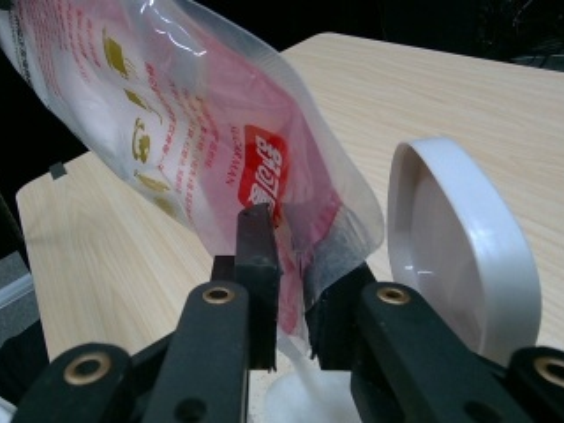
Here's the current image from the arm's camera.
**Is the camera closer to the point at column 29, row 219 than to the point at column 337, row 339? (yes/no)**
no

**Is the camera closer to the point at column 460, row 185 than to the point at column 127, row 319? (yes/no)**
yes

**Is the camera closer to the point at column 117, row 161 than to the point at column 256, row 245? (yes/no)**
no

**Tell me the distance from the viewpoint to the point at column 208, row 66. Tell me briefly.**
9.7 centimetres from the camera.

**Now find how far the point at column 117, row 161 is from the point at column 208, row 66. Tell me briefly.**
About 8.4 centimetres apart.

